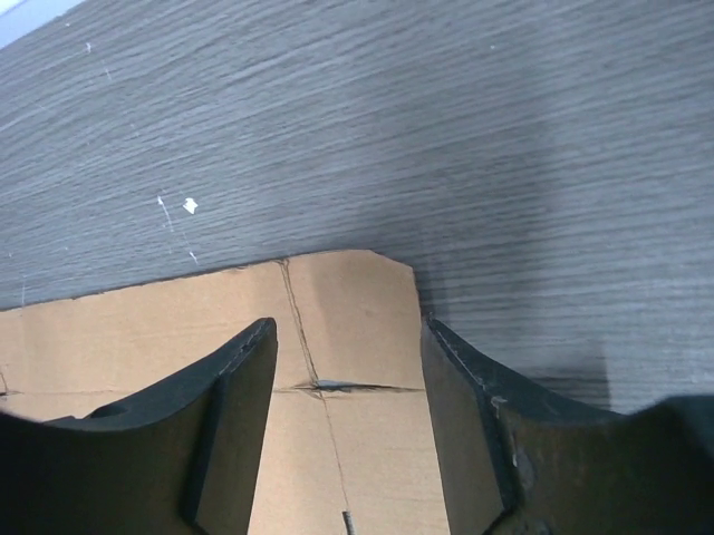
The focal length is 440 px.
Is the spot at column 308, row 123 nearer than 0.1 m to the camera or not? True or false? False
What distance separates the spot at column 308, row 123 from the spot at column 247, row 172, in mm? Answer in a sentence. Measured in 3D, the distance from the spot at column 308, row 123 to the spot at column 247, row 172 is 36 mm.
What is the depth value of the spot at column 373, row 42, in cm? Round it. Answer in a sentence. Relative to the camera, the spot at column 373, row 42 sits at a depth of 15 cm.
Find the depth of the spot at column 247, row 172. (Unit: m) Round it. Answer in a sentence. The range from the camera to the spot at column 247, row 172 is 0.19 m.
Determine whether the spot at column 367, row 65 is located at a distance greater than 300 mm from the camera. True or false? False
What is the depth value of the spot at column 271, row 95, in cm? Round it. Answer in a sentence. The spot at column 271, row 95 sits 17 cm from the camera.
